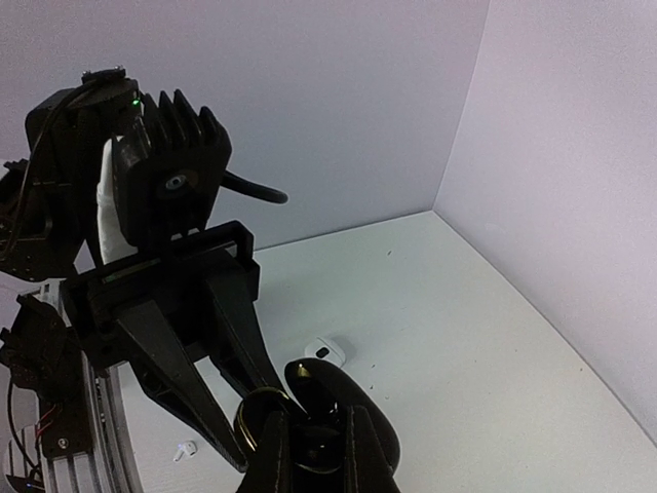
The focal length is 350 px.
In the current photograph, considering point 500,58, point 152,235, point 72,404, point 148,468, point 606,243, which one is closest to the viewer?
point 152,235

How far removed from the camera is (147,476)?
31.7 centimetres

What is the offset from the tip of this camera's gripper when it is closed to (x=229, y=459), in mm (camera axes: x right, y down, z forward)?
(-36, 32, 26)

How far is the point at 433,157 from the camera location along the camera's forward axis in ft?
2.358

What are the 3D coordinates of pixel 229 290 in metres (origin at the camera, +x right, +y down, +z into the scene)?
(-0.040, 0.019, 0.151)

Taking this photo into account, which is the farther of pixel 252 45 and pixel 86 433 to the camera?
pixel 252 45

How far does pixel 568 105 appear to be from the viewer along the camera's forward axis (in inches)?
17.98

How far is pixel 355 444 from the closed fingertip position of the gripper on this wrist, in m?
0.023

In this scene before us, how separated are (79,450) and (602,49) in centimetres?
91.2

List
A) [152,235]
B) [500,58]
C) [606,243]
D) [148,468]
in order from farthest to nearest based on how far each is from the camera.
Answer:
1. [500,58]
2. [606,243]
3. [148,468]
4. [152,235]

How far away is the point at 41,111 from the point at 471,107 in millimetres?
718

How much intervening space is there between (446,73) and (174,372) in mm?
666

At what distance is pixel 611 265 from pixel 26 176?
2.390 ft

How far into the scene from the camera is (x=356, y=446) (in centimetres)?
7.3

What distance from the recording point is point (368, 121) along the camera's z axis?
579 mm

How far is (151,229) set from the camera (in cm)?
11.7

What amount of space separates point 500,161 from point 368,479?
694 millimetres

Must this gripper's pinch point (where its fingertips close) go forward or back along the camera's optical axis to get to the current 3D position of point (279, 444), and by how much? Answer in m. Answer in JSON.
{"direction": "back", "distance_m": 0.021}

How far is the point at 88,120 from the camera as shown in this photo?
147 mm

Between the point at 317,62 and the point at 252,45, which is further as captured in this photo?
the point at 317,62

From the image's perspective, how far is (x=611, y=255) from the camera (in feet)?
1.475

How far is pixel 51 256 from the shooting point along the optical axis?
0.611 feet

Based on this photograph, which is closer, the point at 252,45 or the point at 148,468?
the point at 148,468

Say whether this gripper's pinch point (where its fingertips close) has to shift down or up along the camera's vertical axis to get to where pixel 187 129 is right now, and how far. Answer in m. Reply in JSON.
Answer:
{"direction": "up", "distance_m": 0.086}

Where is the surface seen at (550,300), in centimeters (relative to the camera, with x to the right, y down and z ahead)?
(44.5, 10.3, 58.1)

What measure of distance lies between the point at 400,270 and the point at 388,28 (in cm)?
42.4

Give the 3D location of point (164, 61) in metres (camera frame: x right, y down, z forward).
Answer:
(-0.195, -0.231, 0.368)
